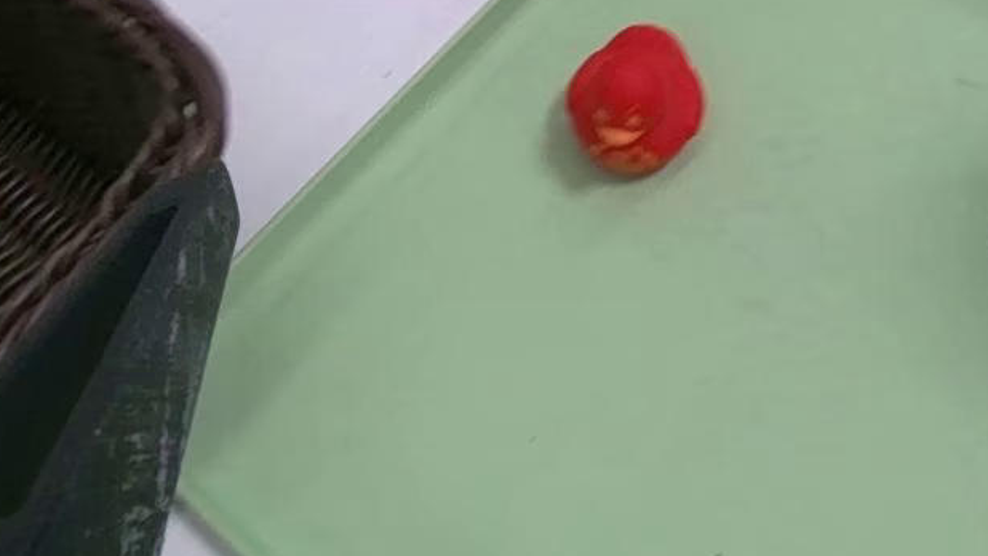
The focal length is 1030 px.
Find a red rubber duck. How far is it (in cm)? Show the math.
Position in the image: (635, 90)
Edge pixels: (584, 146), (687, 61)
Apparent size = sqrt((687 - 584)**2 + (146 - 61)**2) = 134 px
Real size ~ 4.5 cm
Distance = focal length * real size / apparent size = 1030 * 4.5 / 134 = 34.6 cm
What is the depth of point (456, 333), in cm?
33.4
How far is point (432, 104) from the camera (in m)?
0.374
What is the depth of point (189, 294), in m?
0.108
